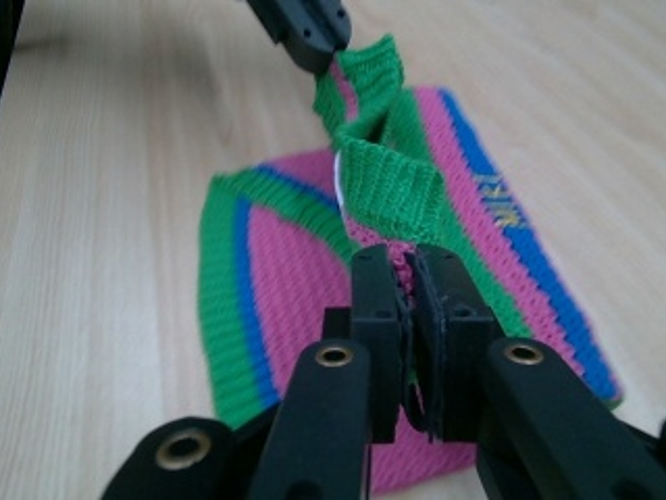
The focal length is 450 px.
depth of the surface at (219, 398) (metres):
0.17
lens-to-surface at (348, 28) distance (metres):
0.18
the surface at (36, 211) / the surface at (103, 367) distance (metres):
0.11
